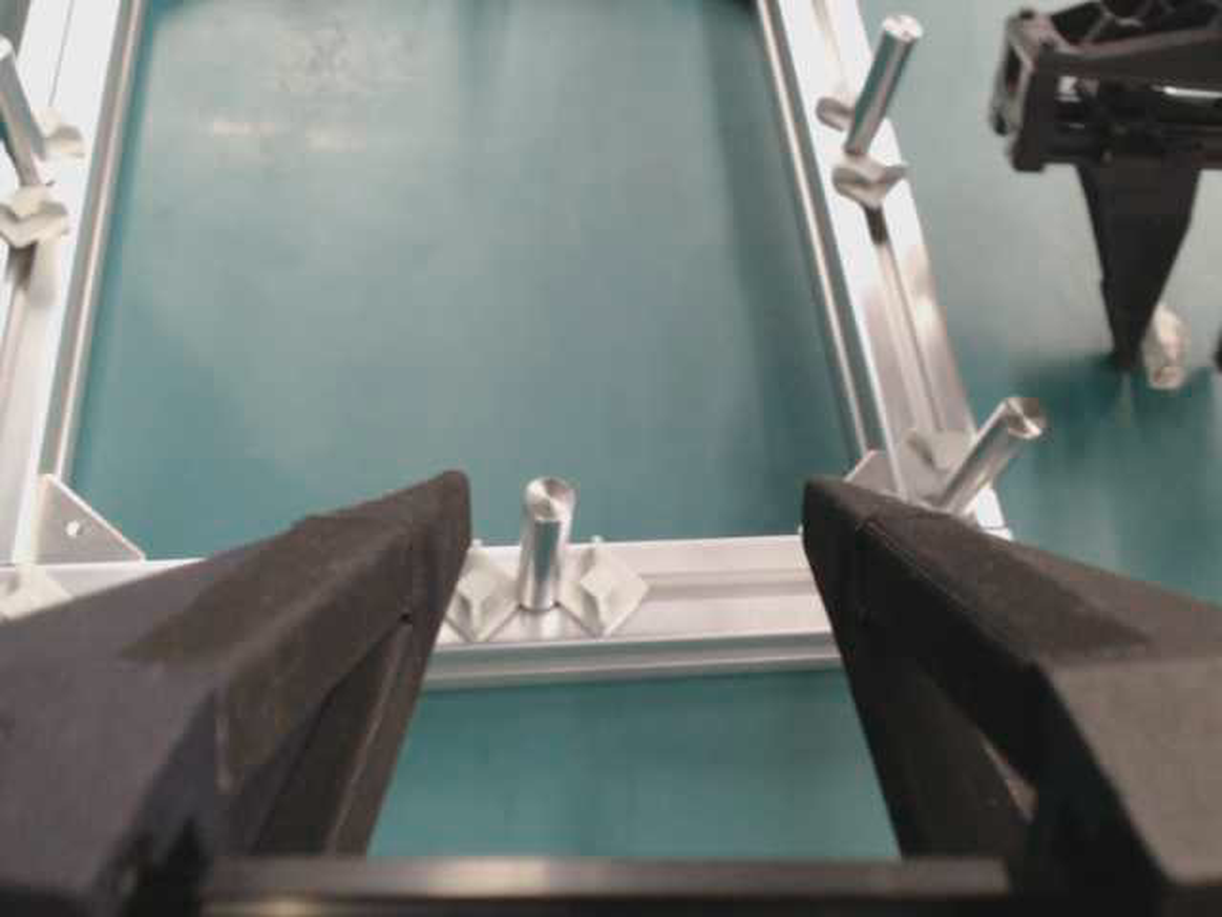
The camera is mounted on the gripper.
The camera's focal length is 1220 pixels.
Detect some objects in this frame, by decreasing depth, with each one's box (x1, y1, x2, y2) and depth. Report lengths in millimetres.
1. silver metal rod: [1140, 302, 1190, 390], 419 mm
2. silver metal rod: [844, 15, 922, 155], 376 mm
3. black clamp: [991, 0, 1222, 369], 343 mm
4. silver metal frame: [0, 0, 976, 688], 335 mm
5. silver metal rod: [930, 397, 1048, 514], 309 mm
6. silver metal rod: [517, 478, 577, 611], 284 mm

